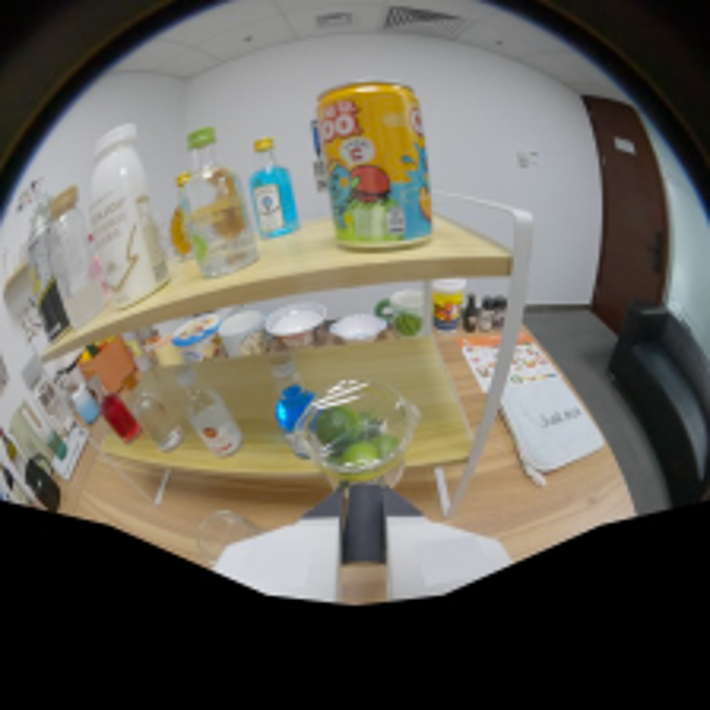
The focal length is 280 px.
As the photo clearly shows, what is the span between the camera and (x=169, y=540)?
28.4 centimetres

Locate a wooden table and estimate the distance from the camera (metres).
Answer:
(524, 505), 0.291 metres

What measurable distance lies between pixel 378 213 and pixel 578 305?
118.69 inches

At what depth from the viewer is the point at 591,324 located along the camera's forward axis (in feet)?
6.12

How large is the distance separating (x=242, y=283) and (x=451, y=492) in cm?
36.4

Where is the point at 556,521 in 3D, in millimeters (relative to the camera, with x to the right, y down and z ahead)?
(282, 231, 252)

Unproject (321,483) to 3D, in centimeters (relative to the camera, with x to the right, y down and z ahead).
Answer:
(-4.9, 18.7, 37.7)

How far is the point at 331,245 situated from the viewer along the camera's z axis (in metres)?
0.16

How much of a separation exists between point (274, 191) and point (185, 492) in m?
0.46

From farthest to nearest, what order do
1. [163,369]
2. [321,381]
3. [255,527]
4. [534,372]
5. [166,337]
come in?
[166,337] > [534,372] > [163,369] > [321,381] > [255,527]

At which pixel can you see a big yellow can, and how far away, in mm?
(375, 166), 103 mm

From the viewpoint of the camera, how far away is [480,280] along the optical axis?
1974 mm

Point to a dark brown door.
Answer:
(632, 191)

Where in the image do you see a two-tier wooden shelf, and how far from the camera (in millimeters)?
(461,245), 134 millimeters

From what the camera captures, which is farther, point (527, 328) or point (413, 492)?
point (527, 328)

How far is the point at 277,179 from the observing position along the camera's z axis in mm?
192

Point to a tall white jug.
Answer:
[122,213]

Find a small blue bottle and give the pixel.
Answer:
[271,188]

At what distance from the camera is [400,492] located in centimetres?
35.1

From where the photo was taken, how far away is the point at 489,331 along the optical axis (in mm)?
645

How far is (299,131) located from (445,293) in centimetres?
165.4

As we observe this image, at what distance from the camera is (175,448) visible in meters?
0.25

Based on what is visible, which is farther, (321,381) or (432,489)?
(432,489)
